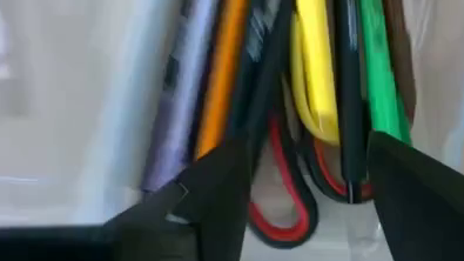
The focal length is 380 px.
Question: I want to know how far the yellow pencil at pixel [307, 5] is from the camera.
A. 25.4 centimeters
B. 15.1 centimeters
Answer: B

